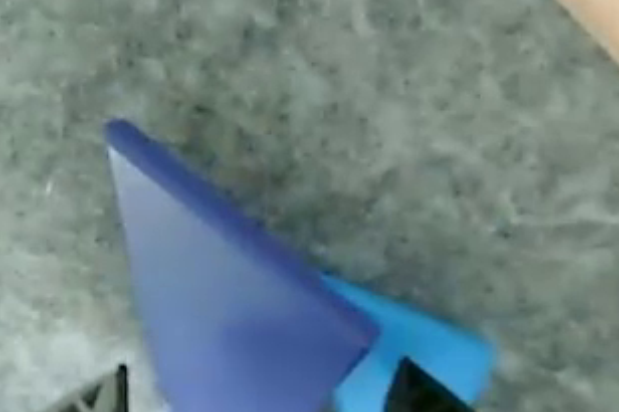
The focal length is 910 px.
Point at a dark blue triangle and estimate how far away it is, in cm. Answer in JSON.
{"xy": [252, 340], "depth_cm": 13.3}
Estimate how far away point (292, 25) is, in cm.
13.7
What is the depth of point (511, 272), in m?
0.14
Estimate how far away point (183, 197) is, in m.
0.13
